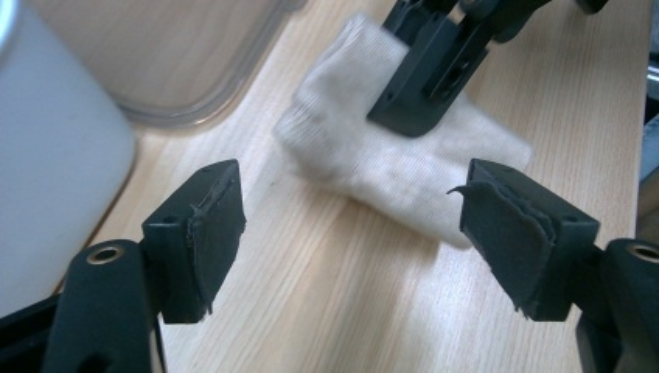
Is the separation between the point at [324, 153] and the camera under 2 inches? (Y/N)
N
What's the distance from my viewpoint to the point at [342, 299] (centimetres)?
Approx. 14.0 centimetres
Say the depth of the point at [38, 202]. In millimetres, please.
Approx. 116 millimetres
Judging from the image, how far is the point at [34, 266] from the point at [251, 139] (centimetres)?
Approx. 9.9 centimetres
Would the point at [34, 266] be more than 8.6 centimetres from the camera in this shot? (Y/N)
Y
